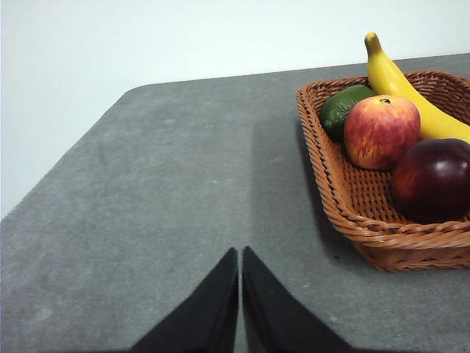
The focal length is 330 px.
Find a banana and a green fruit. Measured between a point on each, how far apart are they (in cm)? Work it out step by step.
Banana: at (400, 86), depth ≈ 37.3 cm
Green fruit: at (344, 108), depth ≈ 36.9 cm
Gap in the image plane ≈ 6.8 cm
Depth gap = 37.3 - 36.9 = 0.4 cm
Straight-line distance = sqrt(gap in the image plane^2 + depth gap^2) = sqrt(6.8^2 + 0.4^2) = 6.8 cm
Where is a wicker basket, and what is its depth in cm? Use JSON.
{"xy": [345, 202], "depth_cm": 24.0}
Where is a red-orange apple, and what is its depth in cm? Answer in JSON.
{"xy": [381, 132], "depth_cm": 30.7}
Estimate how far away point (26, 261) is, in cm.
30.2
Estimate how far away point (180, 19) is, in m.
0.657
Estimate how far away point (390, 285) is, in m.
0.241
